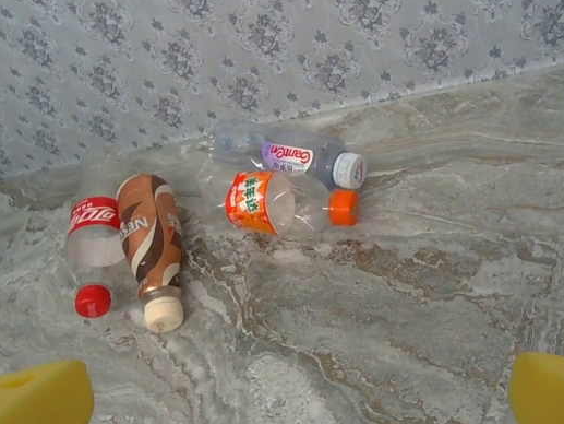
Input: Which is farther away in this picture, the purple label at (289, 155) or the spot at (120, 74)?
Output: Probably the spot at (120, 74).
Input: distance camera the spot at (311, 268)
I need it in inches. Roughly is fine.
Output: Estimated at 15in.
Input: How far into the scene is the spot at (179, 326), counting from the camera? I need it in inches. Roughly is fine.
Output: 15in.
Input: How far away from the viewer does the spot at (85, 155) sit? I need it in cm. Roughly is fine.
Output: Roughly 68cm.
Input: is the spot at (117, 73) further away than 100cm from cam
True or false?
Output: false
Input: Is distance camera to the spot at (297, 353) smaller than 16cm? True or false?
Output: false
